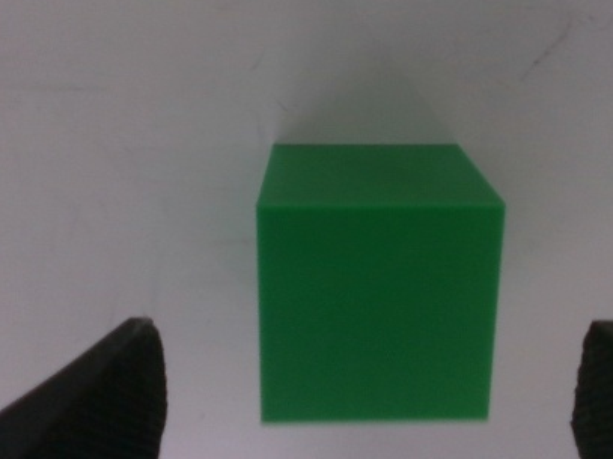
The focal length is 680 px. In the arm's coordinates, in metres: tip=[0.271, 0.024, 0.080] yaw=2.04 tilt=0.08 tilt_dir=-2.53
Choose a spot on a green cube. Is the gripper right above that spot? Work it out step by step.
Green cube: at (378, 279)
Spot straight below the gripper: (369, 315)
Error right in the picture ~ 0.002 m
Error up in the picture ~ 0.008 m
Picture right, in the arm's axes = (cos(yaw), sin(yaw)) = (cos(2.04), sin(2.04)) = (-0.452, 0.892)
Picture up, in the arm's axes = (-sin(yaw), cos(yaw)) = (-0.892, -0.452)
Move = error right * picture right + error up * picture up = 0.002 * (-0.452, 0.892) + 0.008 * (-0.892, -0.452) = (-0.008, -0.002) m
New position = tip + move = (0.271, 0.024) + (-0.008, -0.002) = (0.263, 0.022) m
Distance to move = sqrt((-0.008)**2 + (-0.002)**2) = 0.008 m
Lined up (within 0.02 m)? 0.008 < 0.02, so yes
